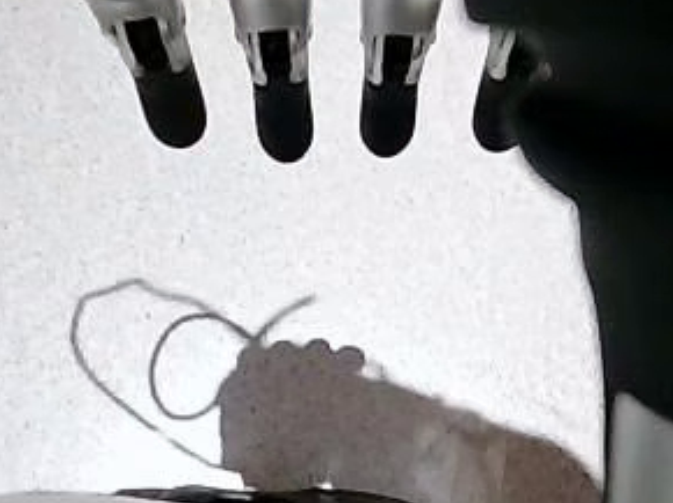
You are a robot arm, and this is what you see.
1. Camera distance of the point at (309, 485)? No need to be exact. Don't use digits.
Four hundred fifty-nine millimetres.
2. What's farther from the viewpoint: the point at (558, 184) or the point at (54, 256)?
The point at (54, 256).
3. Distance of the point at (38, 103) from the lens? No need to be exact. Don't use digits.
Five hundred twenty millimetres.
